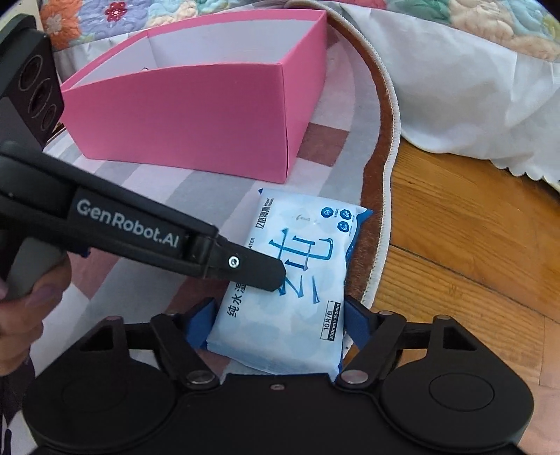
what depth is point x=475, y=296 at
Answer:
~16.6 centimeters
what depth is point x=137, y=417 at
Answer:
~4.0 centimeters
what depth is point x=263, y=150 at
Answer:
~19.1 centimeters
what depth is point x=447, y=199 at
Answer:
~22.1 centimeters
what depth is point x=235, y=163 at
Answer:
~21.2 centimeters
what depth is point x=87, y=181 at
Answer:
~5.7 centimeters
